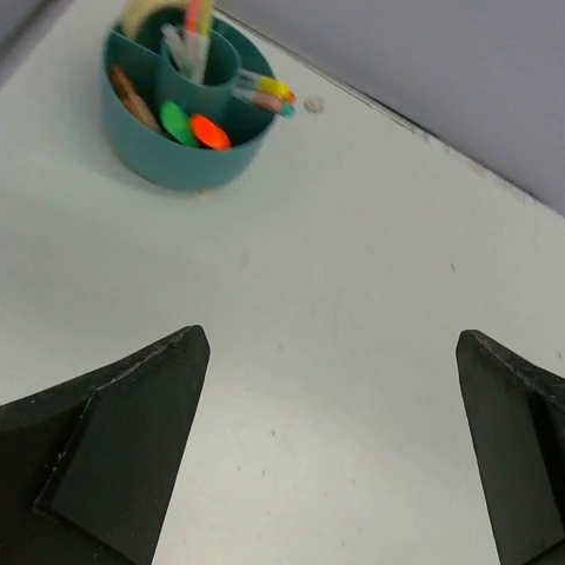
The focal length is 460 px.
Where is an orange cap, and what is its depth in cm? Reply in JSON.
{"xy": [210, 134], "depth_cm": 37.3}
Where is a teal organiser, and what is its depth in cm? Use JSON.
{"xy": [173, 165], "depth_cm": 40.2}
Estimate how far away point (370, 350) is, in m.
0.504
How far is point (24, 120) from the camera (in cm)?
41.1
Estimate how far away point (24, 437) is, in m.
0.068
